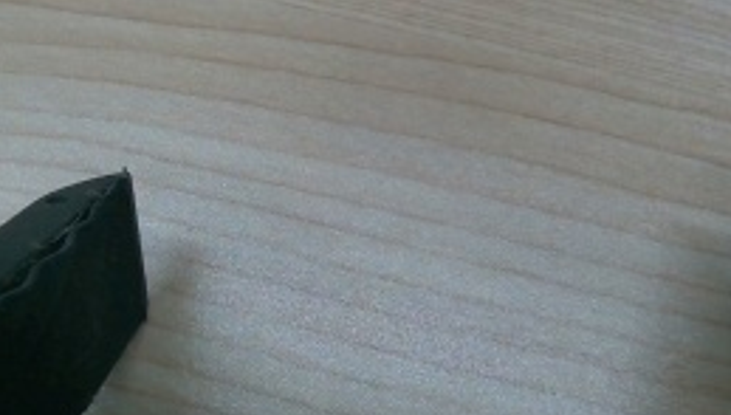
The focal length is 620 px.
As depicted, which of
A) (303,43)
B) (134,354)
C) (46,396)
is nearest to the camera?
(46,396)

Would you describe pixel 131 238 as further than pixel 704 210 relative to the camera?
No

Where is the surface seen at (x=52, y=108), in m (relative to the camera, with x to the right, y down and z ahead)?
(-0.057, -0.018, 0.113)

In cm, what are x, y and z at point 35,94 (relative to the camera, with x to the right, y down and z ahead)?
(-6.1, -2.1, 11.4)

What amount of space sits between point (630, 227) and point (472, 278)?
0.028m

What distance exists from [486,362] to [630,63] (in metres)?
0.063

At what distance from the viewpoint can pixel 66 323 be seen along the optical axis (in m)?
0.069

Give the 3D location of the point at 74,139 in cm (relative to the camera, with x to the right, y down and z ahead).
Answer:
(-5.2, -1.2, 11.0)

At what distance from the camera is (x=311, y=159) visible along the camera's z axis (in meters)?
0.107

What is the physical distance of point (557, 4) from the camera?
119 millimetres

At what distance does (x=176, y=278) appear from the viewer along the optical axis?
0.100 meters

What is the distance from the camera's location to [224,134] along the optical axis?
0.360 ft

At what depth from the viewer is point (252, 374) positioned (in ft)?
0.309

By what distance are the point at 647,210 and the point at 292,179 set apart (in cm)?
6.1

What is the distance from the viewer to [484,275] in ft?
0.324

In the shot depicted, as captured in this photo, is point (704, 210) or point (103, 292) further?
point (704, 210)

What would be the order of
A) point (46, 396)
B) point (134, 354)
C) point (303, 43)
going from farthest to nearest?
1. point (303, 43)
2. point (134, 354)
3. point (46, 396)

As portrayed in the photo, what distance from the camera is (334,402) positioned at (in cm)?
9.2

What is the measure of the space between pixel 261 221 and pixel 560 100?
0.058 m

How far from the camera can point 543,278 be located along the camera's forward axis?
0.098 metres

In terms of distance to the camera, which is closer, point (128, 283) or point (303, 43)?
point (128, 283)

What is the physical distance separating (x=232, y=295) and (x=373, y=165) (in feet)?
0.104
